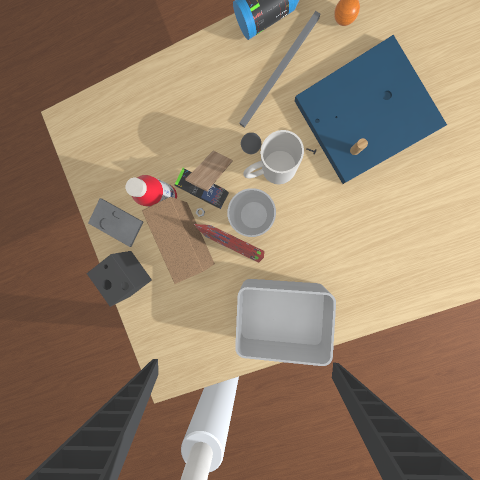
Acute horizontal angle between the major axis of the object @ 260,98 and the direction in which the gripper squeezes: 56 deg
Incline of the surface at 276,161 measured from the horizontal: 0 deg
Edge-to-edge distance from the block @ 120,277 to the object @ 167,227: 8 cm
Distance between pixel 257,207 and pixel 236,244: 14 cm
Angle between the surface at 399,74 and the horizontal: 0 deg
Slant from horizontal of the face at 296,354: 90 deg
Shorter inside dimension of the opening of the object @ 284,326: 12 cm
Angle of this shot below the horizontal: 84 deg
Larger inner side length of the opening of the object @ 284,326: 16 cm
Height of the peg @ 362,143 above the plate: 4 cm
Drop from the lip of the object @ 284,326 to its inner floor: 8 cm
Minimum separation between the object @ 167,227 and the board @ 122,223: 5 cm
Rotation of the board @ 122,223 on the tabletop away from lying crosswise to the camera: 28 deg
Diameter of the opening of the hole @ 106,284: 2 cm
